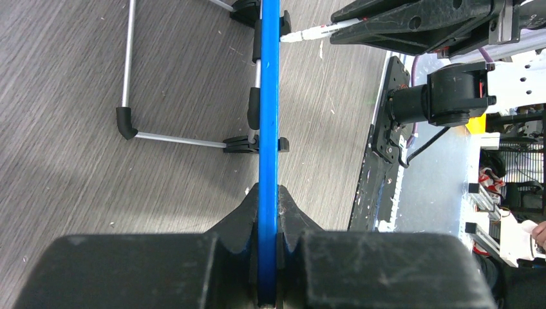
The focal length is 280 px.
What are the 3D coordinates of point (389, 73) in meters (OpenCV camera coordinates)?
(0.216, -0.153, 0.510)

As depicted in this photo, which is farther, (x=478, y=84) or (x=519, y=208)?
(x=519, y=208)

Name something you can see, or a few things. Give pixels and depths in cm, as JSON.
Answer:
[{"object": "grey desk", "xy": [64, 161], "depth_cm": 20.0}]

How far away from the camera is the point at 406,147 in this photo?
547 millimetres

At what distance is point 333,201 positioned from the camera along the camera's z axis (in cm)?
39.8

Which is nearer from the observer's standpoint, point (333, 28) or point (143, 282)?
point (143, 282)

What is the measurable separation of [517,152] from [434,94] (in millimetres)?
3931

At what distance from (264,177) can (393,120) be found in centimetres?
47.0

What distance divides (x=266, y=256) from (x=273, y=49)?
0.218ft

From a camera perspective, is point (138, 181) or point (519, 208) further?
point (519, 208)

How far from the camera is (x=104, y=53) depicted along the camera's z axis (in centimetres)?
22.0

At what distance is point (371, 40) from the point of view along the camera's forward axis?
23.8 centimetres

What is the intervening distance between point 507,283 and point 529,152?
3.197 m

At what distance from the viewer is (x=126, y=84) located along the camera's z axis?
0.746 ft

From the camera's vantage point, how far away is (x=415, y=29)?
18.7 cm

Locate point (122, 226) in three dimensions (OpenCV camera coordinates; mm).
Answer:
(-121, 56, 223)

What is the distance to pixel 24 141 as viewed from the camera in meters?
0.187

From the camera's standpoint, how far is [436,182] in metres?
0.642
